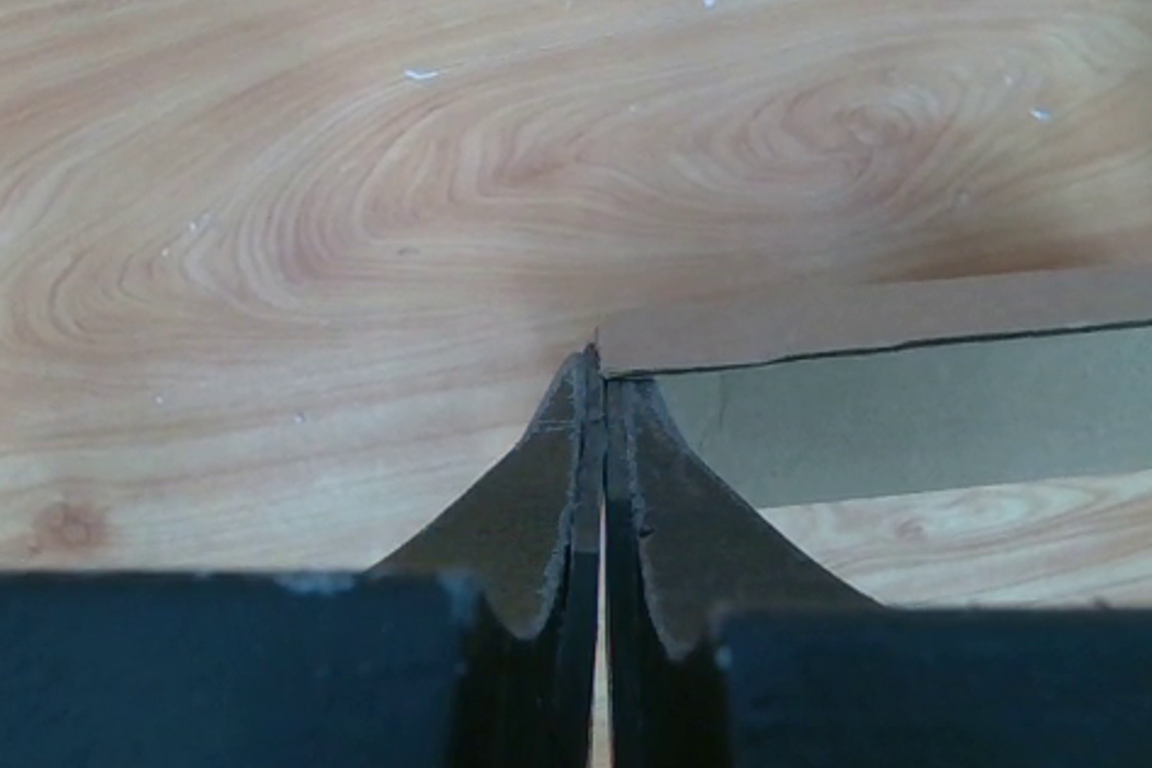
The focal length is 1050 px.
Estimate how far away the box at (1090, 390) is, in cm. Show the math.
True size: about 2.8 cm
Edges: (1079, 272), (1099, 472)
Size in pixels = sqrt((1099 - 1079)^2 + (472 - 272)^2) = 201 px
Distance = focal length * true size / size in pixels = 1050 * 2.8 / 201 = 14.6 cm
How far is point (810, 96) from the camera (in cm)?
24.2
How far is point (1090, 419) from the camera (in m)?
0.14
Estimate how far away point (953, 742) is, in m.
0.03
